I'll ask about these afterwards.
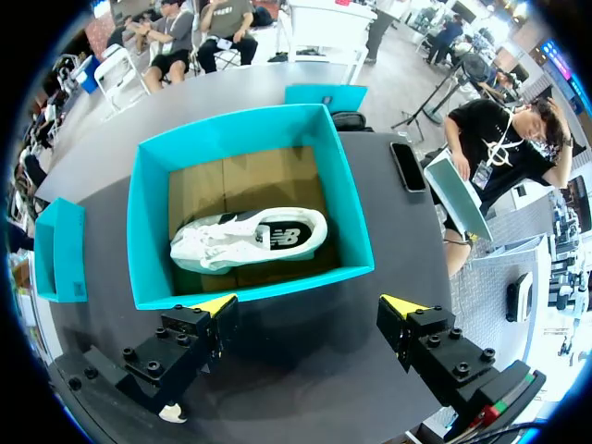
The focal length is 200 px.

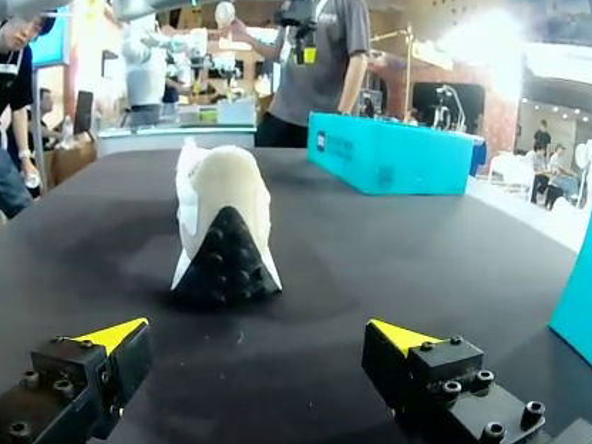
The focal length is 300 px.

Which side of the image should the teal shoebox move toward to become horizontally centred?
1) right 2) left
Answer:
2)
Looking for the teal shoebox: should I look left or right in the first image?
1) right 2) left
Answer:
2)
